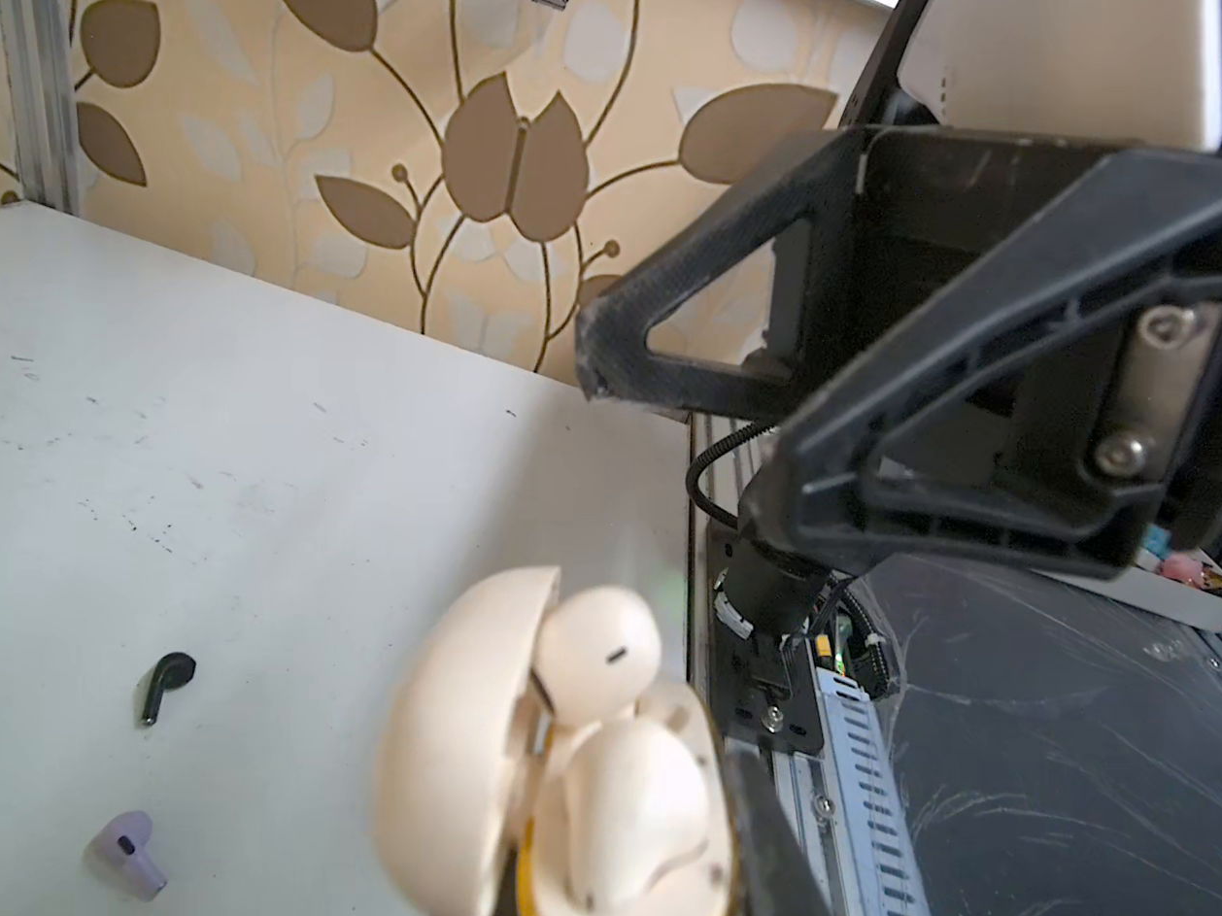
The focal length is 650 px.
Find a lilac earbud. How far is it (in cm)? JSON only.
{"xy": [120, 842], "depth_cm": 25.1}
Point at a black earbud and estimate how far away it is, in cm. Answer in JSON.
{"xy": [172, 676], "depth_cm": 31.1}
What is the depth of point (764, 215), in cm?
12.9
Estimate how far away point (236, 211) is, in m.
0.712
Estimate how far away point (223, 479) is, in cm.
43.1
